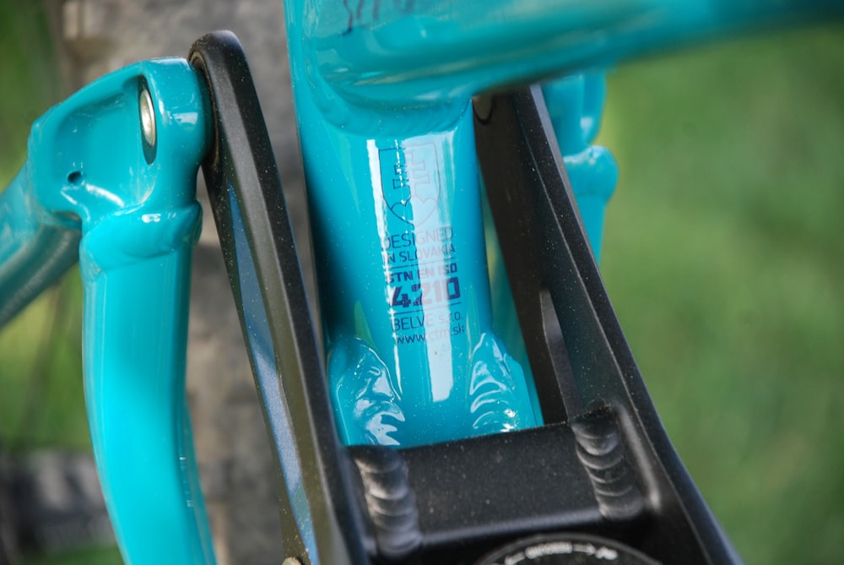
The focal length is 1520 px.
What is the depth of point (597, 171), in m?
0.364
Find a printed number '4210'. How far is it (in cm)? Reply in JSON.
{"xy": [427, 293], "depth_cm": 31.1}
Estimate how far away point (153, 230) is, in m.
0.309
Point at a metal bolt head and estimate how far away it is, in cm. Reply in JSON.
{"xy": [147, 116], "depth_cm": 31.2}
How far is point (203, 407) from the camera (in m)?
0.448
